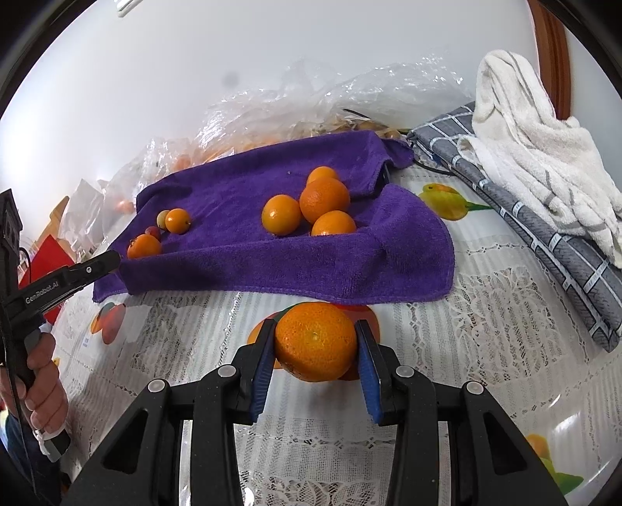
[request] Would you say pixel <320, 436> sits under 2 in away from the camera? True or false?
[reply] false
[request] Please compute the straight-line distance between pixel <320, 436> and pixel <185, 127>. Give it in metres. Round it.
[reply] 0.55
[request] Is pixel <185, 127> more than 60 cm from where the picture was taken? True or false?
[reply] false
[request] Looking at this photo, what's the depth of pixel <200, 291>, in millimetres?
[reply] 185
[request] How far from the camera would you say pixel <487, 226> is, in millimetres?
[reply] 163
